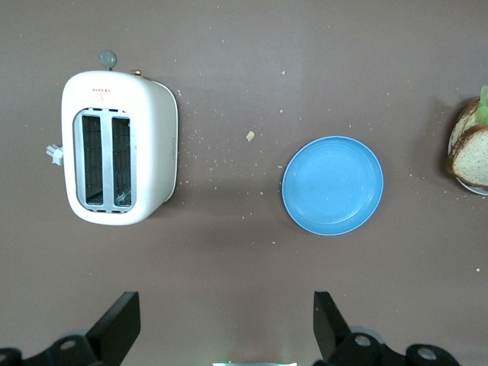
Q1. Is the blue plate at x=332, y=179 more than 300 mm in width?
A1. Nope.

